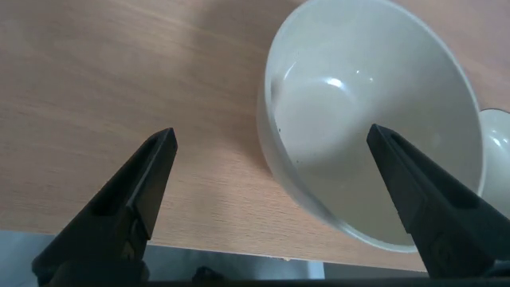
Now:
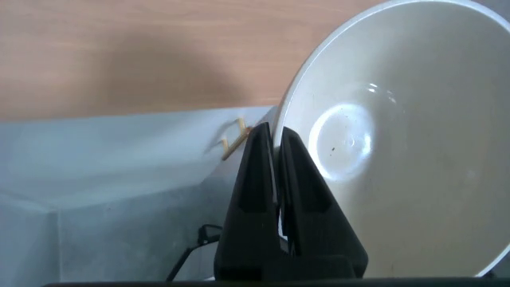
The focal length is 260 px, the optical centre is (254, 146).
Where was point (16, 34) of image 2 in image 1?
out of view
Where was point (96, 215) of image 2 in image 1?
hidden
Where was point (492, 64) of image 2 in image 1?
out of view
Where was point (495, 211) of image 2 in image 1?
out of view
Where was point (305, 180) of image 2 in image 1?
on the gripper
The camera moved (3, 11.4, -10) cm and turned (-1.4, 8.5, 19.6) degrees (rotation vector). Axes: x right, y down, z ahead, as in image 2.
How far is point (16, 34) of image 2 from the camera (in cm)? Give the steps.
Same point in image 1: out of view, so can't triangulate
Depth ~ 19.1 cm
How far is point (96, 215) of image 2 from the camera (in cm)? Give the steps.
Same point in image 1: hidden, so can't triangulate
Depth ~ 82.7 cm
